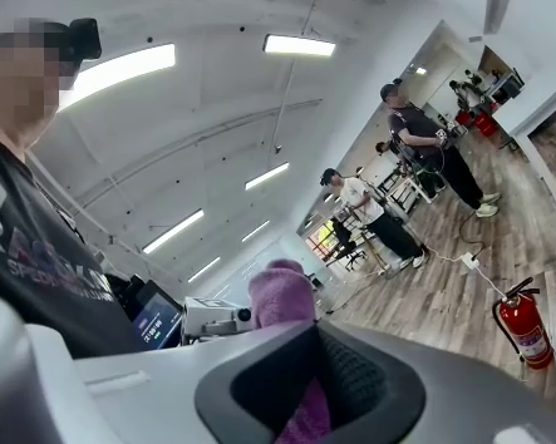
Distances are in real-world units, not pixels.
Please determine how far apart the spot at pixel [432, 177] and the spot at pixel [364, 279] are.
~2.41 m
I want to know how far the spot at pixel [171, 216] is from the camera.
3.98 m, roughly.
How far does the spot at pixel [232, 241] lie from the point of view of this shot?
The spot at pixel [232, 241] sits about 6.34 m away.
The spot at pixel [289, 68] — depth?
Maybe 2.65 m.
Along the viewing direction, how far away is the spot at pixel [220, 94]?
Maybe 2.40 m.
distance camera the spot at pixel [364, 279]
Somewhere near 2.83 m.
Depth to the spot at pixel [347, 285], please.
It's about 3.29 m away.
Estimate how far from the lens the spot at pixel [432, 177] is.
It's roughly 2.86 m from the lens.
